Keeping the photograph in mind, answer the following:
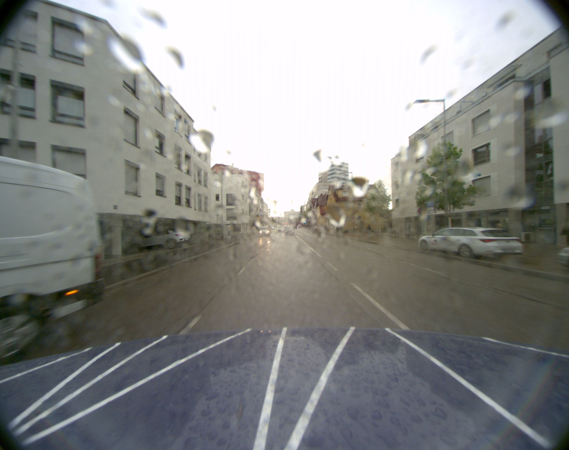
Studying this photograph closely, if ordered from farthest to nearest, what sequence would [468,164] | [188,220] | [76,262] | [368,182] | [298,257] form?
[368,182] → [468,164] → [188,220] → [298,257] → [76,262]

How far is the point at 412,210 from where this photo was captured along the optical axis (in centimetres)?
2905

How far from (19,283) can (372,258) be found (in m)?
10.8

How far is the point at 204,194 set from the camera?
2184cm

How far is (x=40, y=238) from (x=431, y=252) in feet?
49.5

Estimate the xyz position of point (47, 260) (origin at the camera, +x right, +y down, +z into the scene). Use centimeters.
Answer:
(-314, 44, 263)

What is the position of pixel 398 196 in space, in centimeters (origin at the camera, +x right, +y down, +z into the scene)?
(1842, -500, 3245)

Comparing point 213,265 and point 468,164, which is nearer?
point 213,265

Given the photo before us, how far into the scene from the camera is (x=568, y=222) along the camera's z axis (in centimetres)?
1093

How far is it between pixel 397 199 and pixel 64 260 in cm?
3790

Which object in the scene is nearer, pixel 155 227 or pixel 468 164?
pixel 155 227

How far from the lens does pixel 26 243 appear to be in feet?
8.06

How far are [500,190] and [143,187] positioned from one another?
27.4 m

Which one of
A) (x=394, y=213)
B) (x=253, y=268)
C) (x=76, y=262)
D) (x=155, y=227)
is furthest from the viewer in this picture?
(x=394, y=213)

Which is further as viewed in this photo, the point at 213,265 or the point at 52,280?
the point at 213,265

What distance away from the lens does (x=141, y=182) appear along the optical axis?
458 inches

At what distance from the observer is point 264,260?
9874 millimetres

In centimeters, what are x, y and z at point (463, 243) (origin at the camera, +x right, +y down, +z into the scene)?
(836, 75, 936)

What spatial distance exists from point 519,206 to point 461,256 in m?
13.0

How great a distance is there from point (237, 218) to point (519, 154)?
35.8 metres

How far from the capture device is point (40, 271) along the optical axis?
2563 mm

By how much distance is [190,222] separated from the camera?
783 inches

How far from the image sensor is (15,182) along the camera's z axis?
96.6 inches
